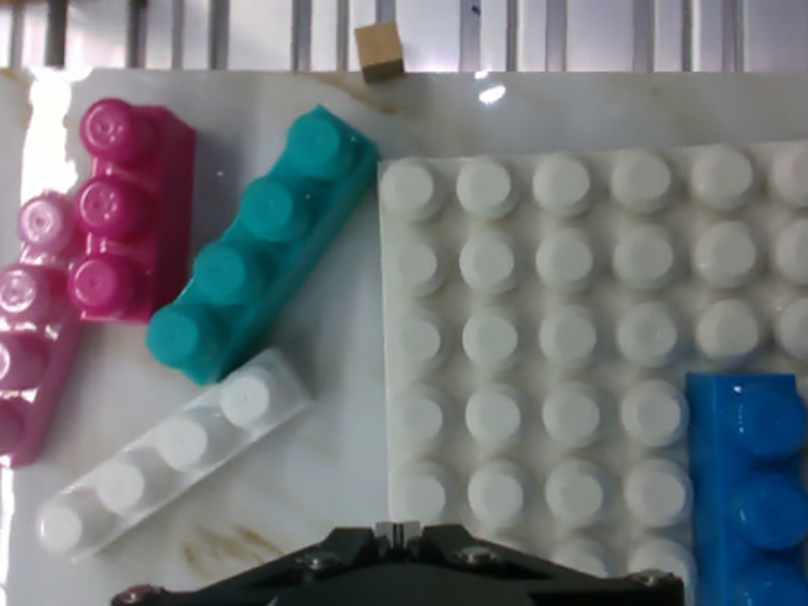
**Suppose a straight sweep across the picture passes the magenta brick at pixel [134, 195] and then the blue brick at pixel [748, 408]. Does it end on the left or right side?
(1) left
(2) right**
(2) right

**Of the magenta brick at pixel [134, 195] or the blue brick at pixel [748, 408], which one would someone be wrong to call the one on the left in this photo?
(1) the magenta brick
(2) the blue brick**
(2) the blue brick

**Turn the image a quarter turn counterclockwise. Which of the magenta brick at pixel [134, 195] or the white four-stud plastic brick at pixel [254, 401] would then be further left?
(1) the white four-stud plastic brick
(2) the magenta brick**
(2) the magenta brick

